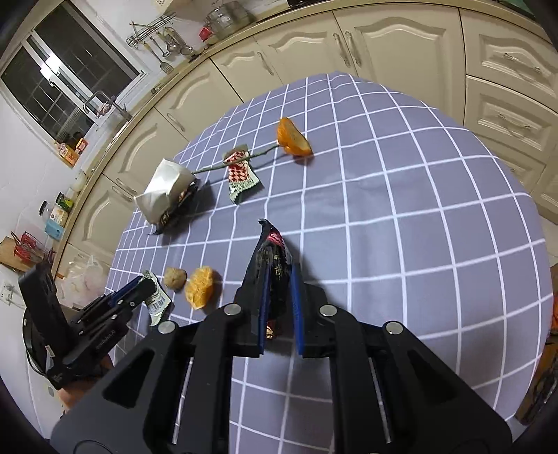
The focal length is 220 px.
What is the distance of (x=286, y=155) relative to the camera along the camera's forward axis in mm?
206

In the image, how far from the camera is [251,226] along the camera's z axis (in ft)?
0.596

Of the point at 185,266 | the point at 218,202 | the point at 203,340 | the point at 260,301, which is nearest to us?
the point at 203,340

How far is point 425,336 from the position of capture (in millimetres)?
83

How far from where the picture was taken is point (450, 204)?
0.108 meters

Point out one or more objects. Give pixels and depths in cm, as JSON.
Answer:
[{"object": "pale wrapper", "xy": [157, 300], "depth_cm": 19.1}, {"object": "black snack wrapper", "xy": [272, 258], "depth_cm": 12.8}]

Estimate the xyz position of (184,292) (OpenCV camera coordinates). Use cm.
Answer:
(-9.2, 7.3, 18.3)

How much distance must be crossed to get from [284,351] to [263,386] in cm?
3.0

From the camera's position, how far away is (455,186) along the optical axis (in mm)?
110

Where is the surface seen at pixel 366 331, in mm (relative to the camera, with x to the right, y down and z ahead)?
(33, 45, 71)

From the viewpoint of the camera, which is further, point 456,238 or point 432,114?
point 432,114

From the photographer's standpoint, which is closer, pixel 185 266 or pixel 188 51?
pixel 185 266

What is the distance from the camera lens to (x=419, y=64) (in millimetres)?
434

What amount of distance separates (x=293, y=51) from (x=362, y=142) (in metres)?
0.788

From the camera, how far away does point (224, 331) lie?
6.8cm

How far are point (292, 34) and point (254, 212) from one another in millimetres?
804

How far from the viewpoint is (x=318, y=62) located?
0.675 m

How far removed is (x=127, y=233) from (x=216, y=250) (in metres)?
0.262
